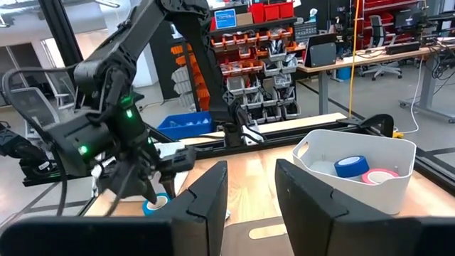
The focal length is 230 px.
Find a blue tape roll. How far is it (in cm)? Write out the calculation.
Position in the image: (351, 166)
Opposite edges: (336, 172), (366, 162)
Apparent span = √((366 − 336)² + (172 − 162)²) = 32 px
True span ≈ 6.1 cm
Distance = focal length × true span ÷ apparent span = 230 × 6.1 ÷ 32 = 43.8 cm
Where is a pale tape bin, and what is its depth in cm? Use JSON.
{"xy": [387, 152], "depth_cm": 45.0}
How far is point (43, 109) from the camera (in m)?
2.858
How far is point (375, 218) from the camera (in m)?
0.055
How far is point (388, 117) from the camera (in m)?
0.627
